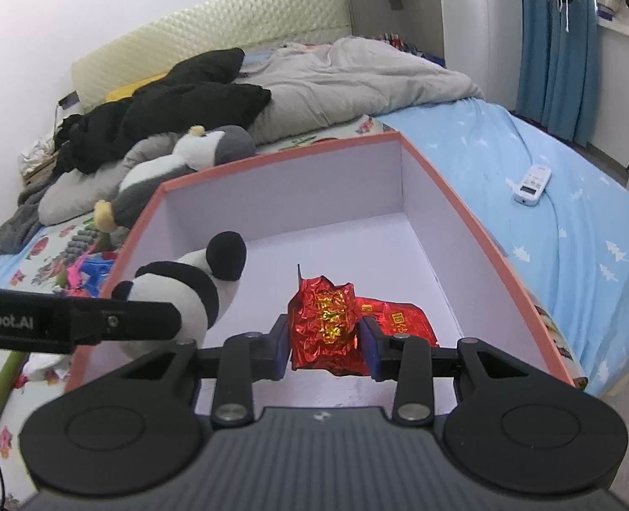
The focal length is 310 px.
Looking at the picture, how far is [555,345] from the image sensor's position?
12.3 cm

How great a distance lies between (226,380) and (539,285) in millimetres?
331

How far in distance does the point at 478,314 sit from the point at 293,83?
2.220ft

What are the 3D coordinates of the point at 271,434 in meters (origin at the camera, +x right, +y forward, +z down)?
(-0.009, 0.056, 0.036)

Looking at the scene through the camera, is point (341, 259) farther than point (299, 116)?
No

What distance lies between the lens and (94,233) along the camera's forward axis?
1.497ft

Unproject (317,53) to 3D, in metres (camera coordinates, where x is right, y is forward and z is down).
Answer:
(0.007, 1.000, -0.761)

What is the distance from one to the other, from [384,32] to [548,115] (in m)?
1.266

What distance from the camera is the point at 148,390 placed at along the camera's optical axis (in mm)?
63

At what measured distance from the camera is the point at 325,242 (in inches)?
15.40

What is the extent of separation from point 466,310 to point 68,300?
0.272 metres

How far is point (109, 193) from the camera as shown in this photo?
2.024 feet

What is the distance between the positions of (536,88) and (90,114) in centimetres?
248.1

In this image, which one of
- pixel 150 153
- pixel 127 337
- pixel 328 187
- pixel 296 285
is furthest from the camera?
pixel 150 153

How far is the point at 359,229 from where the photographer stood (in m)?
0.395

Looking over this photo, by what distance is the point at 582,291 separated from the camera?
0.245m

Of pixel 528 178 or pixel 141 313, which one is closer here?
pixel 141 313

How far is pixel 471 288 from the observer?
22.6 cm

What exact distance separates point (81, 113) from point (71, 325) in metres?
2.254

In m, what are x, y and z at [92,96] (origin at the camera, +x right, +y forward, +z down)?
(-1.444, 1.431, -1.017)

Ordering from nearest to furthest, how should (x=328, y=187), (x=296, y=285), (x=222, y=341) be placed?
(x=222, y=341) < (x=296, y=285) < (x=328, y=187)

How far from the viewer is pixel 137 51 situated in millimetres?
1365
